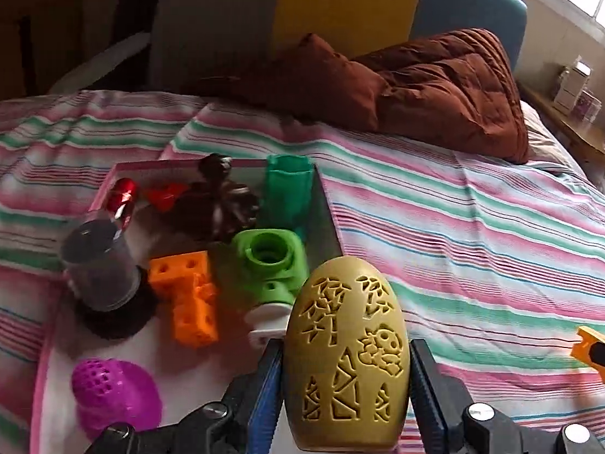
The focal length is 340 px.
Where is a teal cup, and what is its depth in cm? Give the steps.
Position in the image: (289, 190)
Edges: (261, 191), (311, 200)
Size in the image = sqrt((311 - 261)^2 + (200 - 191)^2) = 51 px
Physical size ≈ 3.8 cm
Distance = focal length * physical size / size in the image = 340 * 3.8 / 51 = 25.3 cm
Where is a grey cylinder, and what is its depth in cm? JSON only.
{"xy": [100, 266], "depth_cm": 14.2}
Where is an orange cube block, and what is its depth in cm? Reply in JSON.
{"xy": [189, 303], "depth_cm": 17.7}
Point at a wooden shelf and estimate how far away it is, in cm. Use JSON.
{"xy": [594, 143], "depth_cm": 83.4}
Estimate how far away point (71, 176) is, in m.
0.256
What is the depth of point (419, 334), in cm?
23.0
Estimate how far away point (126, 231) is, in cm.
22.6
